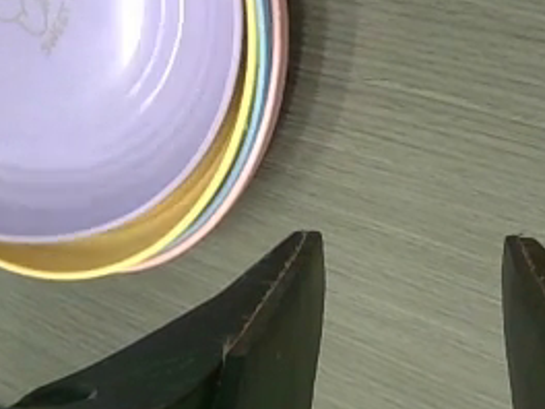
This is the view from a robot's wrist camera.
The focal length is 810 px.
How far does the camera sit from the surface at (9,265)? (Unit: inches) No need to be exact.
around 14 inches
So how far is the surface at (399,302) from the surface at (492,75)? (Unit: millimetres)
around 94 millimetres
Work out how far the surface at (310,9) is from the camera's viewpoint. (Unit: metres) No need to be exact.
around 0.31 metres
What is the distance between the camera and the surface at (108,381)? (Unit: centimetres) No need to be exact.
around 8 centimetres
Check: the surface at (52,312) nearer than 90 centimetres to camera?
yes
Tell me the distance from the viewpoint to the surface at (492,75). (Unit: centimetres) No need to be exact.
around 27 centimetres
